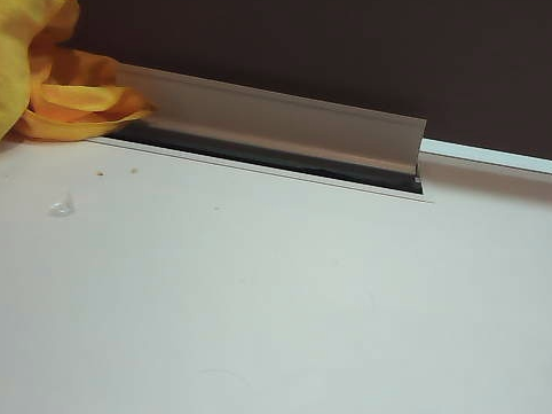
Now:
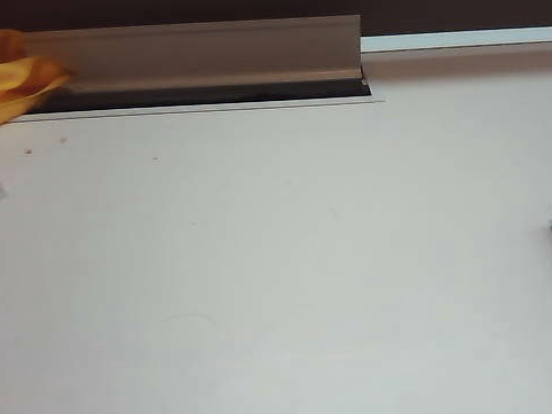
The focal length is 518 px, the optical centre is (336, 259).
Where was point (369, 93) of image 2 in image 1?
[420, 192]
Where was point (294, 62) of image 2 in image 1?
[357, 146]
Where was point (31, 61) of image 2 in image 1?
[121, 90]
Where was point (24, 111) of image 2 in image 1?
[102, 134]
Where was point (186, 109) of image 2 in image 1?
[250, 167]
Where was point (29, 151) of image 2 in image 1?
[101, 174]
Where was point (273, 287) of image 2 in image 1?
[308, 363]
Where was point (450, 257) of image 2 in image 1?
[479, 374]
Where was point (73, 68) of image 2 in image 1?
[156, 104]
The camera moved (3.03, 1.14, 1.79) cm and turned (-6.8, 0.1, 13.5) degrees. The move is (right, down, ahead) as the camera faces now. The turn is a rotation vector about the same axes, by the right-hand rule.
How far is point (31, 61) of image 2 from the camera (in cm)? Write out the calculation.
Same point in image 1: (121, 90)
Lens distortion: small
With the camera's turn undone = (121, 90) rotated by (6.8, -0.1, -13.5) degrees = (69, 78)
Disparity in x = 69 − 31 = 38 px
Pixels from centre = 69 − 336 = -267 px
Depth = (focal length × move right − pixels from centre × move ahead) ÷ disparity = (518 × 3.03 − (-267) × 1.79) ÷ 38 = (1569.54 − (-477.93)) ÷ 38 = 2047.47 ÷ 38 = 53.9 cm
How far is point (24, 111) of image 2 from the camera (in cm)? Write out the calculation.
Same point in image 1: (102, 134)
Lens distortion: small
With the camera's turn undone = (102, 134) rotated by (6.8, -0.1, -13.5) degrees = (63, 128)
Disparity in x = 63 − 24 = 39 px
Pixels from centre = 63 − 336 = -273 px
Depth = (focal length × move right − pixels from centre × move ahead) ÷ disparity = (518 × 3.03 − (-273) × 1.79) ÷ 39 = (1569.54 − (-488.67)) ÷ 39 = 2058.21 ÷ 39 = 52.8 cm
